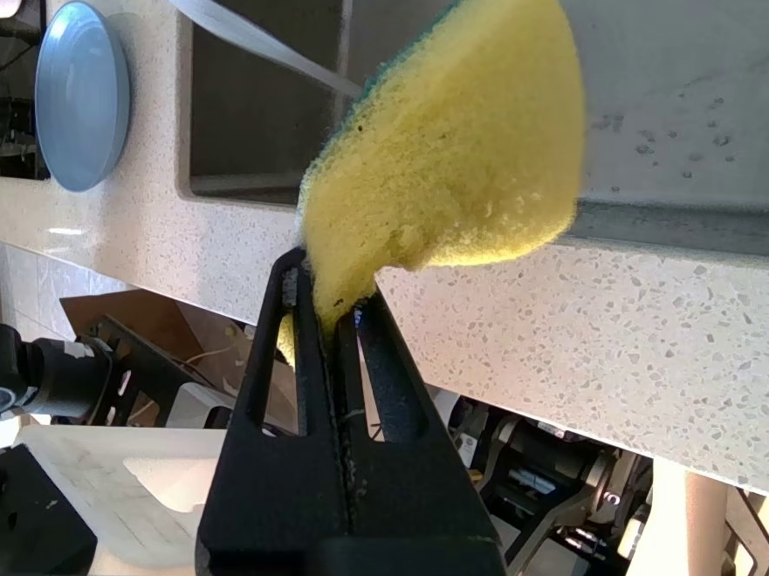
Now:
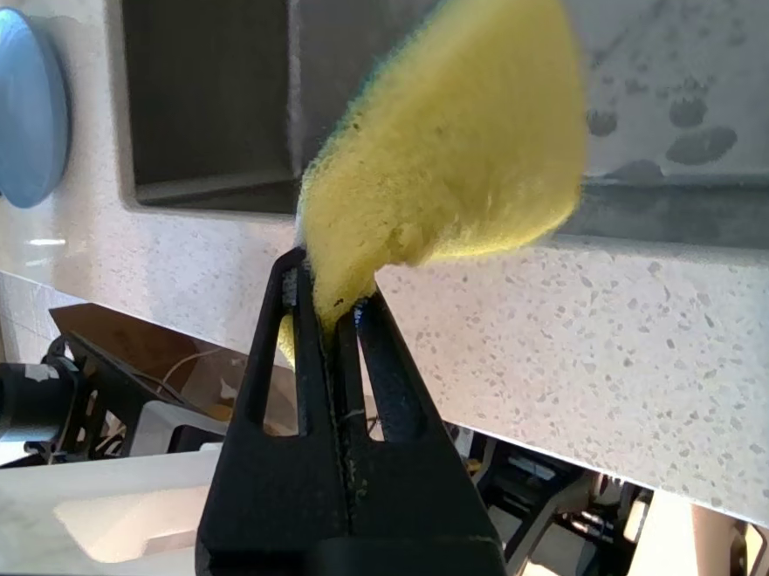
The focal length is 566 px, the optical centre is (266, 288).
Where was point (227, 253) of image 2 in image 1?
[284, 243]
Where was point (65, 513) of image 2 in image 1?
[133, 467]
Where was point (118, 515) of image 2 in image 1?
[174, 476]
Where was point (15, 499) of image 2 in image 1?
[90, 451]
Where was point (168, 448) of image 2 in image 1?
[205, 426]
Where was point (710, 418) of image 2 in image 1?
[742, 405]
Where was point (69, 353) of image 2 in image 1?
[102, 335]
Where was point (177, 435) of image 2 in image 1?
[213, 415]
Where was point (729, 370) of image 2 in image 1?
[762, 362]
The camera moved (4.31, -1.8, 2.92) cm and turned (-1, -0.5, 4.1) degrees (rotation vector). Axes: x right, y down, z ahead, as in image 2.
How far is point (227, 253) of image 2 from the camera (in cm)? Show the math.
Match in image 1: (284, 243)
Lens distortion: small
With the camera's turn undone = (284, 243) rotated by (1, 0.5, -4.1) degrees = (285, 232)
Shift in x = 285 - 227 = 58 px
Pixels from centre = 285 - 266 = 19 px
Depth = (focal length * move right - pixels from centre * move ahead) / shift = (566 * 4.31 - 19 * 2.92) / 58 = (2439.46 - 55.48) / 58 = 2383.98 / 58 = 41.1 cm
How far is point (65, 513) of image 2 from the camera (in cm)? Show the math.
Match in image 1: (133, 467)
Lens distortion: small
With the camera's turn undone = (133, 467) rotated by (1, 0.5, -4.1) degrees = (152, 465)
Shift in x = 152 - 65 = 87 px
Pixels from centre = 152 - 266 = -114 px
Depth = (focal length * move right - pixels from centre * move ahead) / shift = (566 * 4.31 - (-114) * 2.92) / 87 = (2439.46 - (-332.88)) / 87 = 2772.34 / 87 = 31.9 cm
